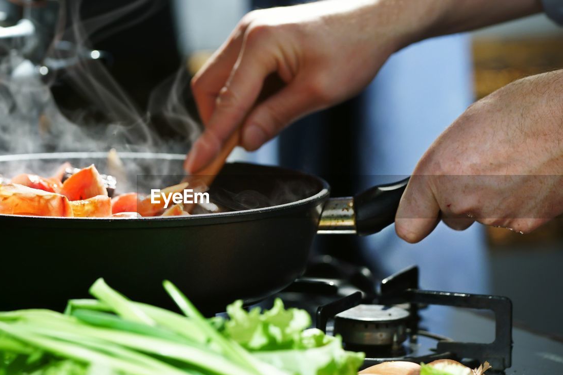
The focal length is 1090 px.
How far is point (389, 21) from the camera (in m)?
0.702
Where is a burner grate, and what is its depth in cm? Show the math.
Position in the image: (421, 339)
Edges: (317, 310), (509, 335)
Size in pixels = sqrt((509 - 317)^2 + (335 - 310)^2) = 194 px
Physical size ≈ 10.3 cm
Distance = focal length * physical size / size in pixels = 1090 * 10.3 / 194 = 57.9 cm
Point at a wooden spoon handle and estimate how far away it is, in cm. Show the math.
Position in the image: (211, 168)
Edges: (185, 208), (240, 131)
Size in pixels = sqrt((240 - 185)^2 + (208 - 131)^2) = 95 px
Physical size ≈ 5.8 cm
Distance = focal length * physical size / size in pixels = 1090 * 5.8 / 95 = 66.5 cm
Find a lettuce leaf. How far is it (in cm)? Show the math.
Position in the image: (265, 327)
Edges: (215, 323), (307, 327)
Size in pixels = sqrt((307 - 215)^2 + (327 - 323)^2) = 92 px
Physical size ≈ 3.5 cm
Distance = focal length * physical size / size in pixels = 1090 * 3.5 / 92 = 41.5 cm
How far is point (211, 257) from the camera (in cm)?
50.6
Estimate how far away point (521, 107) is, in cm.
55.0
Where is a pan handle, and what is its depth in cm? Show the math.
Position in the image: (363, 210)
Edges: (318, 228), (403, 194)
Size in pixels = sqrt((403 - 318)^2 + (228 - 194)^2) = 92 px
Physical size ≈ 4.8 cm
Distance = focal length * physical size / size in pixels = 1090 * 4.8 / 92 = 56.9 cm
